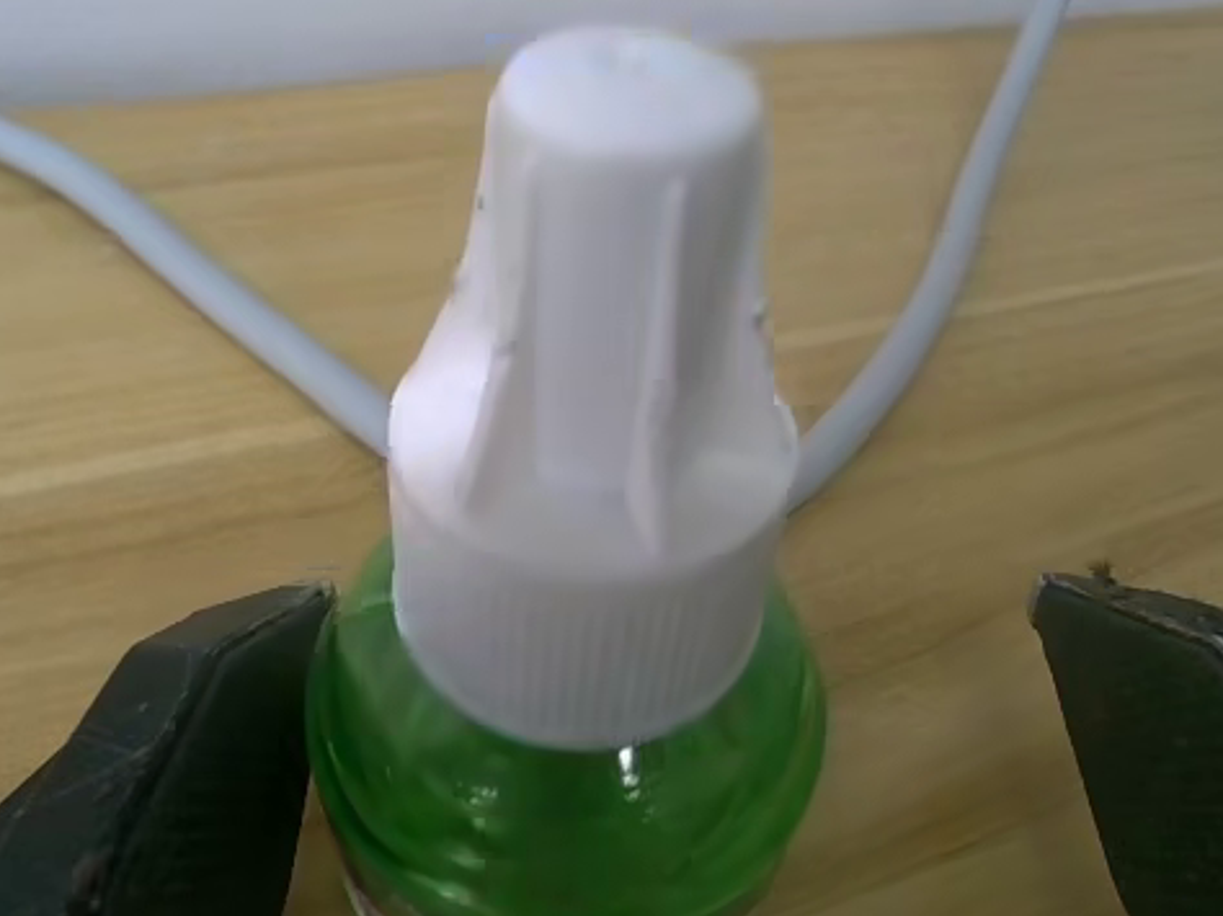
Let's figure out how wide the white cap @ (594, 439) is. roughly 24 millimetres
Longest visible extent of the white cap @ (594, 439)? Around 47 millimetres long.
